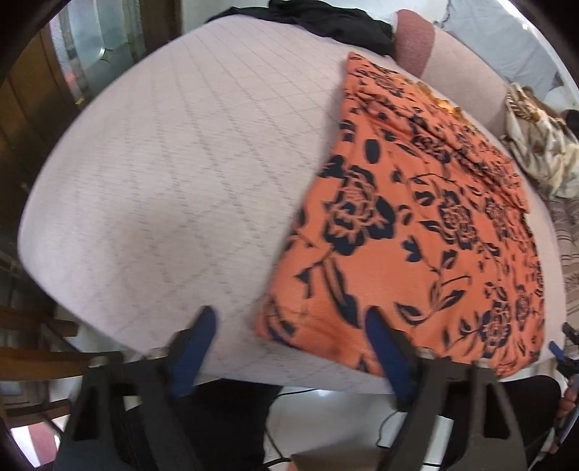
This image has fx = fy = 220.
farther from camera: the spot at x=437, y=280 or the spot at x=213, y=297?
The spot at x=437, y=280
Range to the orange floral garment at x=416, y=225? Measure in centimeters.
16.3 cm
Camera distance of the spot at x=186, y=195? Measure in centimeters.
14.7 cm
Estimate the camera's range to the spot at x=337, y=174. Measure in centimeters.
16.0 cm
